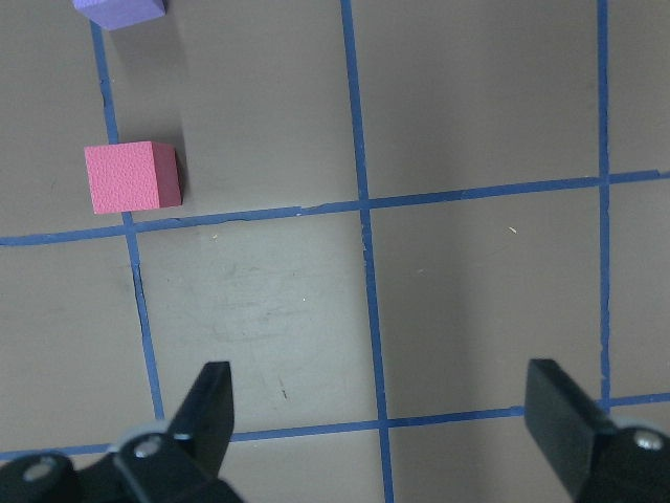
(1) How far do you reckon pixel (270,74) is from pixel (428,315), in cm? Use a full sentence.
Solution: The estimated distance from pixel (428,315) to pixel (270,74) is 28.9 cm.
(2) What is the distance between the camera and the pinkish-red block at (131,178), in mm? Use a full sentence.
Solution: The z-distance from the camera to the pinkish-red block at (131,178) is 431 mm.
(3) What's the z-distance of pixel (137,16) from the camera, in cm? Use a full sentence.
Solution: The camera sees pixel (137,16) at a depth of 45.1 cm.
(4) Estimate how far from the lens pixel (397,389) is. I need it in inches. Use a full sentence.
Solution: Along the camera's viewing axis, pixel (397,389) is 20.7 in out.
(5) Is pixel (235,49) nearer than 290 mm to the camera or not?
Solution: no
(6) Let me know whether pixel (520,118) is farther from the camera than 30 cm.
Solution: yes
